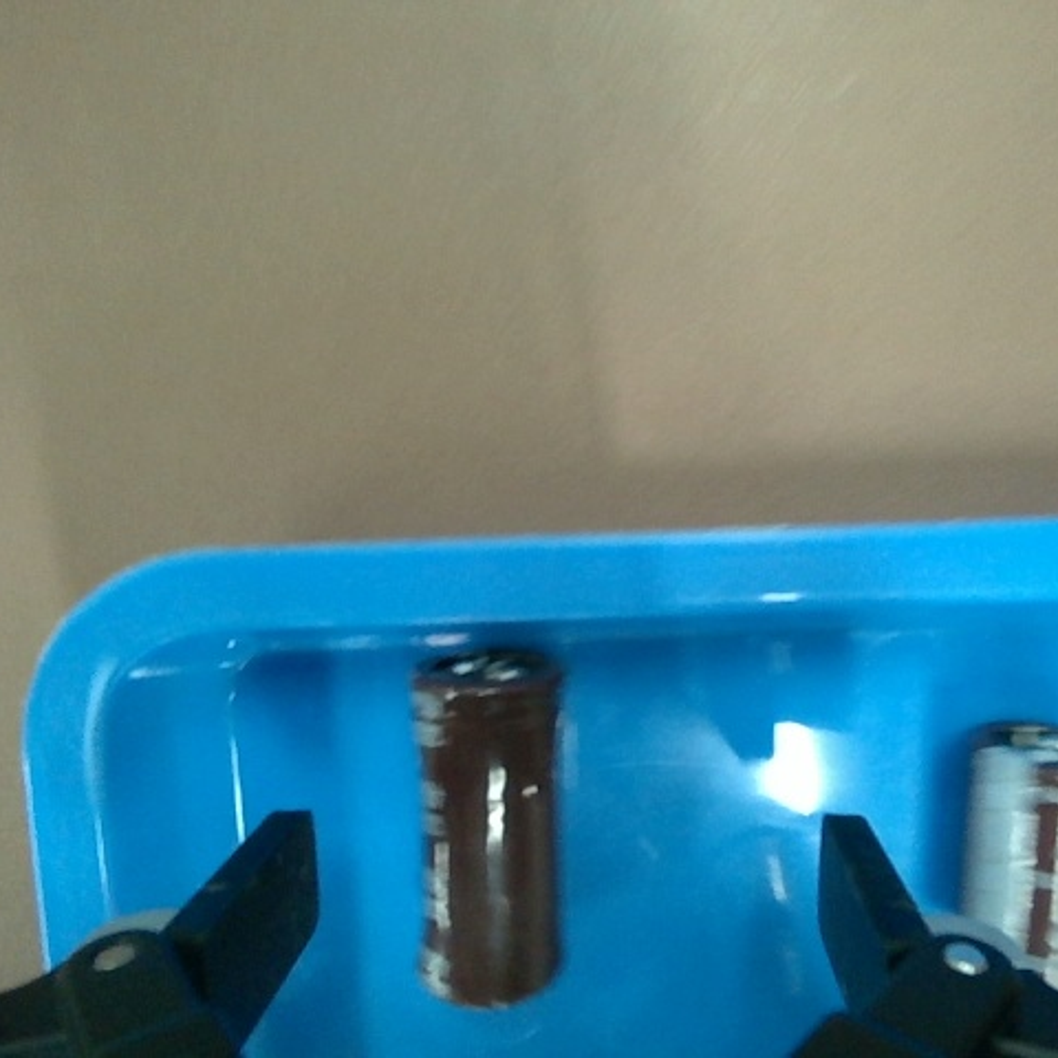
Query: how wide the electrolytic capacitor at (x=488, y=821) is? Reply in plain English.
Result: Close to 23 mm.
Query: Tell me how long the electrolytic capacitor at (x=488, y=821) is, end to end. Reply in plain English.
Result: I'd put the electrolytic capacitor at (x=488, y=821) at 62 mm.
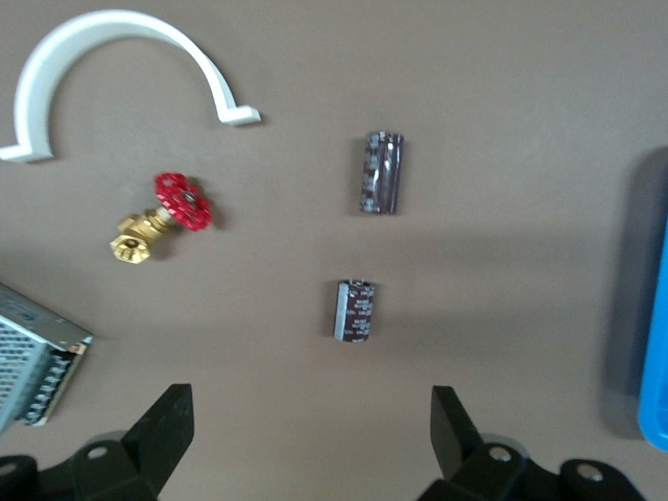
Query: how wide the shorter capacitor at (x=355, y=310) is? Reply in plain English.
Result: Close to 29 mm.
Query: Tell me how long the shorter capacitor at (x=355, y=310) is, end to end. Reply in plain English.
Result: I'd put the shorter capacitor at (x=355, y=310) at 50 mm.
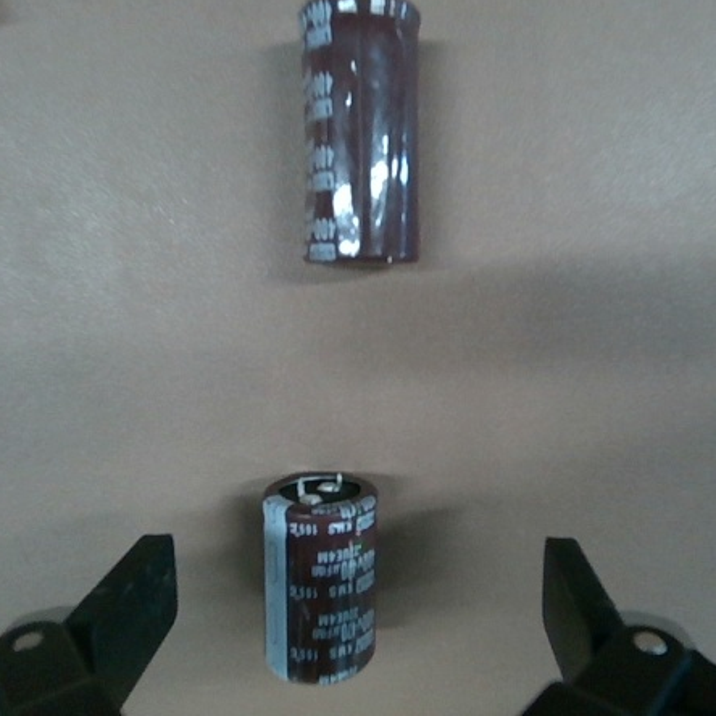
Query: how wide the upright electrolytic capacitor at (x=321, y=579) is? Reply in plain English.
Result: Close to 28 mm.
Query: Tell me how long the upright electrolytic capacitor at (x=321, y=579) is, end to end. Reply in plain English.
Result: I'd put the upright electrolytic capacitor at (x=321, y=579) at 53 mm.
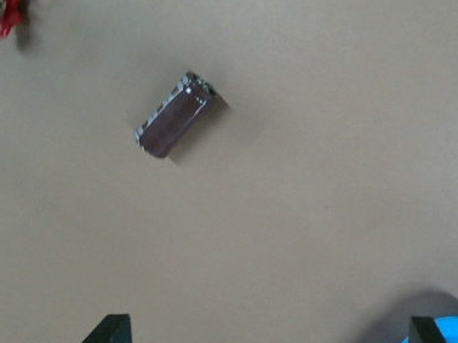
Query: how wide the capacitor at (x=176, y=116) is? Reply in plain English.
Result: Close to 25 mm.
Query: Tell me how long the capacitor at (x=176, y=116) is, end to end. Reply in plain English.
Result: I'd put the capacitor at (x=176, y=116) at 63 mm.
